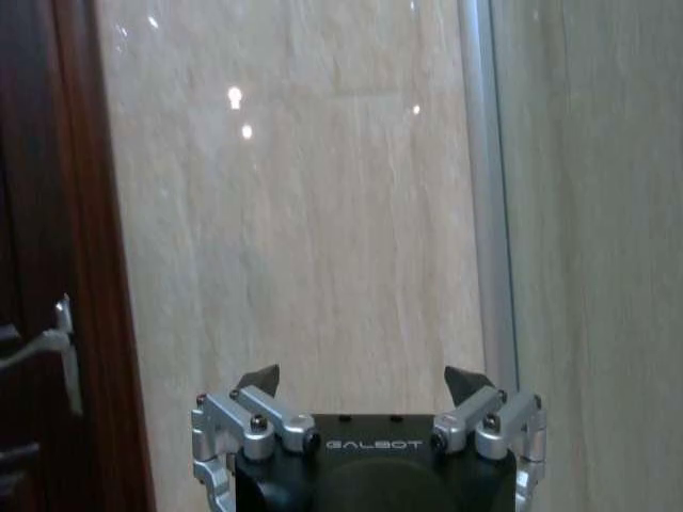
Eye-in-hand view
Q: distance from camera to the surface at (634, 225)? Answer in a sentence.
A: The surface at (634, 225) has a depth from the camera of 54.6 centimeters.
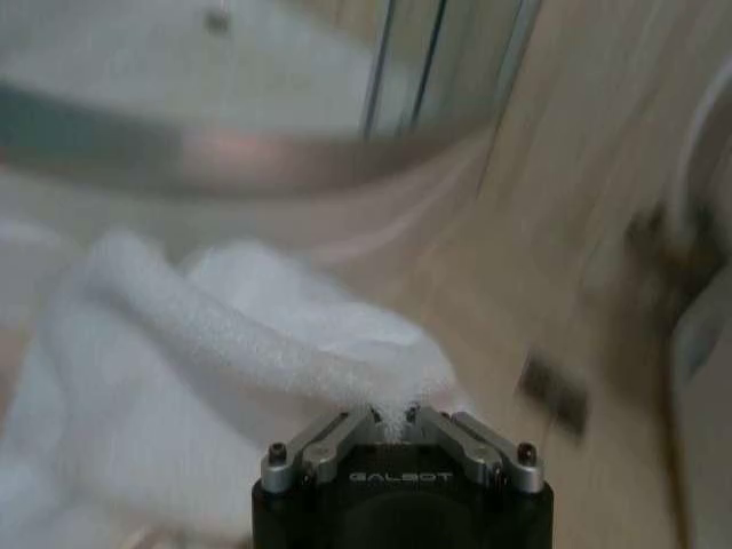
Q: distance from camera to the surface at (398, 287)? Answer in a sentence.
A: The surface at (398, 287) has a depth from the camera of 51.7 centimeters.
